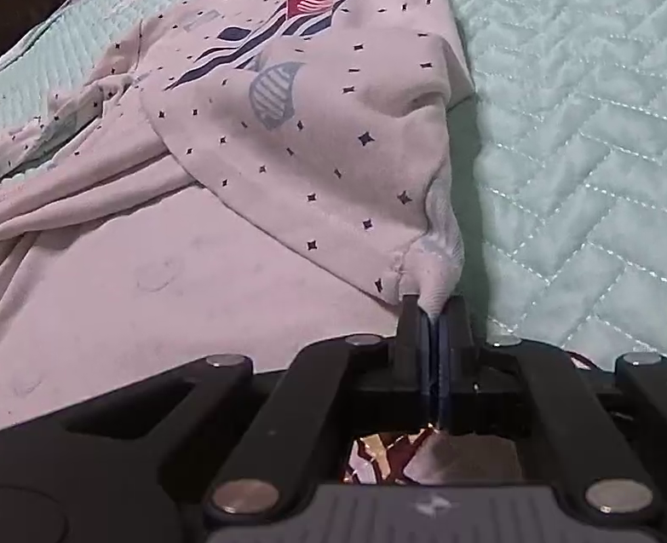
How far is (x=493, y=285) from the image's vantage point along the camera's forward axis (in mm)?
156

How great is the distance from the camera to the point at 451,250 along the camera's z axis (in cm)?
15.6

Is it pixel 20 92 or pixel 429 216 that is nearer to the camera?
pixel 429 216

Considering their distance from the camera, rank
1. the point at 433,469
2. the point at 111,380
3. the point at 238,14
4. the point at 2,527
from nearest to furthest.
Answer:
1. the point at 2,527
2. the point at 433,469
3. the point at 111,380
4. the point at 238,14

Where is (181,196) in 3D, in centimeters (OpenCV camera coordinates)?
(-6.2, -2.9, 25.2)

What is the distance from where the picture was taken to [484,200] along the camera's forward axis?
17.6cm

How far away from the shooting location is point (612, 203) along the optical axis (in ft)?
0.49

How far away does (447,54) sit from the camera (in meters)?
0.20

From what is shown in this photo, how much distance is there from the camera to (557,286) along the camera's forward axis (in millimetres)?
146

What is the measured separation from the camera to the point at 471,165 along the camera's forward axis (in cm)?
18.7

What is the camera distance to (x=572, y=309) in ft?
0.46

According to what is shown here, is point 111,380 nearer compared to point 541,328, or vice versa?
point 541,328

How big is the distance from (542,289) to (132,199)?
185 millimetres

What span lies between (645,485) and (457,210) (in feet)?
0.42

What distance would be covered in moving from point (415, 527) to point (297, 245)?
5.53 inches

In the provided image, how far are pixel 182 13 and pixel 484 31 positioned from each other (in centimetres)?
32.8

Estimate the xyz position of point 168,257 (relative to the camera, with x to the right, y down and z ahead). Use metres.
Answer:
(-0.061, -0.004, 0.228)

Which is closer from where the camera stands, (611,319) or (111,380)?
(611,319)

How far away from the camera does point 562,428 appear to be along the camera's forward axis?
2.75 inches

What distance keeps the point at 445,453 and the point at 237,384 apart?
0.06 meters

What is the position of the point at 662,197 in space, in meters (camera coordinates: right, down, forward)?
(0.081, -0.017, 0.142)

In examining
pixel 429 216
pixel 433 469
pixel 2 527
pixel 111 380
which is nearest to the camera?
pixel 2 527

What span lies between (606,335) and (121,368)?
14.9cm
